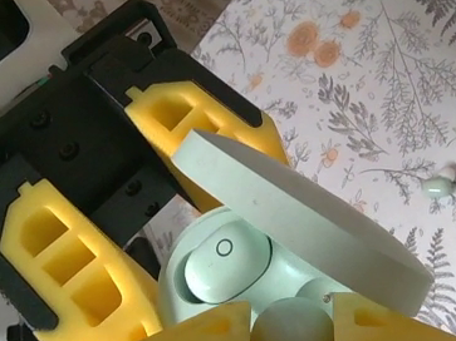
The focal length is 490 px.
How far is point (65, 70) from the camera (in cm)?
15.0
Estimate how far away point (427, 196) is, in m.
0.367
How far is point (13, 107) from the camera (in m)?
0.147
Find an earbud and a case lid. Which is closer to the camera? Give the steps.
Earbud: pixel (233, 256), depth ≈ 11.2 cm
Case lid: pixel (294, 211), depth ≈ 8.6 cm
Compare the depths: 8.6 < 11.2
Answer: case lid
